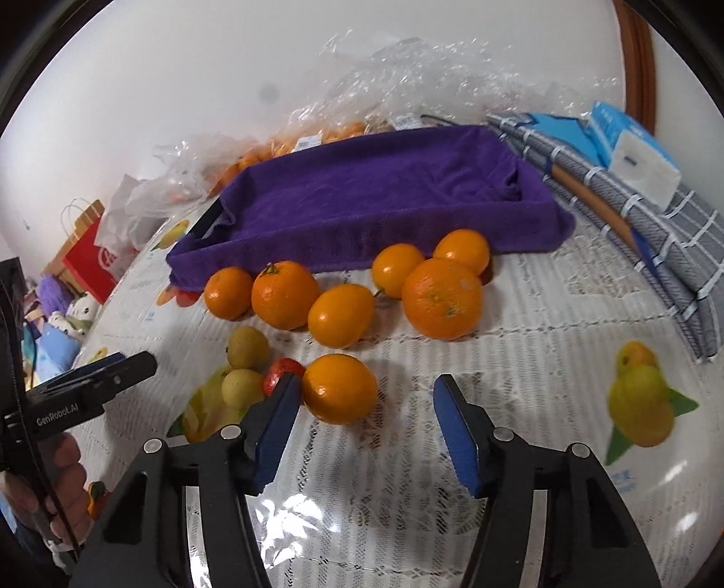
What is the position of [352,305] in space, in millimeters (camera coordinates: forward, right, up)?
(140, -8, 1)

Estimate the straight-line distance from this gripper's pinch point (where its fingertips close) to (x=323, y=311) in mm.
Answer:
43

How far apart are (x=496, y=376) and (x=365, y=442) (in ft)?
0.227

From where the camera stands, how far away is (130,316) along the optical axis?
243 millimetres

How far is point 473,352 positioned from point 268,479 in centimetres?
11.1

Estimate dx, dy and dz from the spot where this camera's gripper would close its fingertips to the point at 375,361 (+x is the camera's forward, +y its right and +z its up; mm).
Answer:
(15, 3, 8)

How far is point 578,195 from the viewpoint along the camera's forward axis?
0.554 feet

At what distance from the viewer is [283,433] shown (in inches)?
3.54

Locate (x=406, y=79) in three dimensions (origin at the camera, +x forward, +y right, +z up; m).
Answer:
(0.328, 0.062, 0.361)

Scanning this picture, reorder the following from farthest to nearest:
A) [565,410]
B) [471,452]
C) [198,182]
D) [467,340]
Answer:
[198,182] > [467,340] > [565,410] > [471,452]

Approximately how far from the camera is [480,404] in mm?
115

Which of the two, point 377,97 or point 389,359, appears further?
point 377,97

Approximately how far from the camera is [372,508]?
0.311 ft

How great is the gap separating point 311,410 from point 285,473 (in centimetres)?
3.7

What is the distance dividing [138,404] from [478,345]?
0.807ft

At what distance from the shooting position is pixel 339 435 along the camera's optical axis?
121 millimetres

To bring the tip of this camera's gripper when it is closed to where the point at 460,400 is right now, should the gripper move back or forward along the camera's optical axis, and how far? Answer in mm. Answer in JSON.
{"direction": "back", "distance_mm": 38}

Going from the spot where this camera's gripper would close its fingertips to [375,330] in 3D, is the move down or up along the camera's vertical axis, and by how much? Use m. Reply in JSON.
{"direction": "up", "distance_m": 0.024}

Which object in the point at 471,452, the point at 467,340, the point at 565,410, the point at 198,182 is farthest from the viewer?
the point at 198,182

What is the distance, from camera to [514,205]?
0.484 ft

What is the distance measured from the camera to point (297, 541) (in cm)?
8.8

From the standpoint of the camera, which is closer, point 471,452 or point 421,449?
point 471,452

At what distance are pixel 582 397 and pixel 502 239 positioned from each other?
0.354 ft

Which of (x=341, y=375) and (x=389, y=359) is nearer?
(x=341, y=375)

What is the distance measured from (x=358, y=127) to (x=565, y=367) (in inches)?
16.09

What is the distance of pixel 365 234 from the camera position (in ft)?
0.564

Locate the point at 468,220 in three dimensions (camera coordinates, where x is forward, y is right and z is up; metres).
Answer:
(0.157, 0.062, 0.054)
